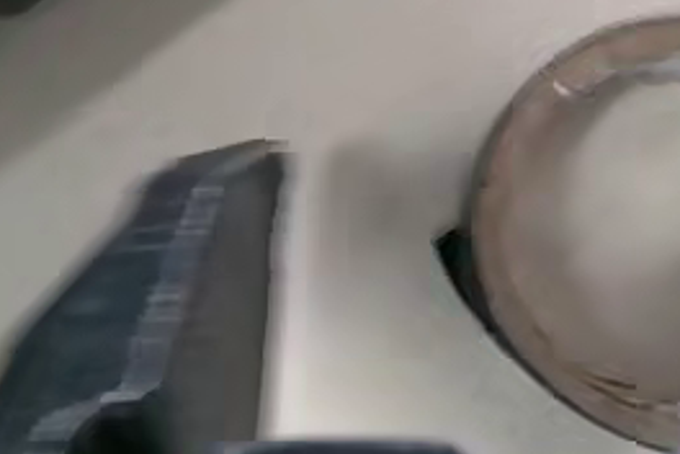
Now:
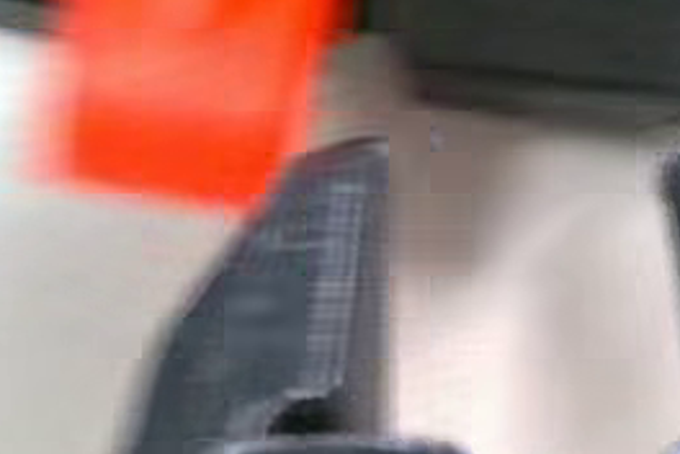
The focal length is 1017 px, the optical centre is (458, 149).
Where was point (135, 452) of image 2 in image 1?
on the gripper
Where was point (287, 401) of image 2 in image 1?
on the gripper
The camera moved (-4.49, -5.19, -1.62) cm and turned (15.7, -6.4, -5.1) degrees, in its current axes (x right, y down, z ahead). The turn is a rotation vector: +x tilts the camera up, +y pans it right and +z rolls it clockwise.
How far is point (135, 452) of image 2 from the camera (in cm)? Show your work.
Match in image 1: it moves with the camera, so can't triangulate
Depth by eye ≈ 6.2 cm
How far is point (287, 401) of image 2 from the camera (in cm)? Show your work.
Match in image 1: it moves with the camera, so can't triangulate
Depth by eye ≈ 6.2 cm
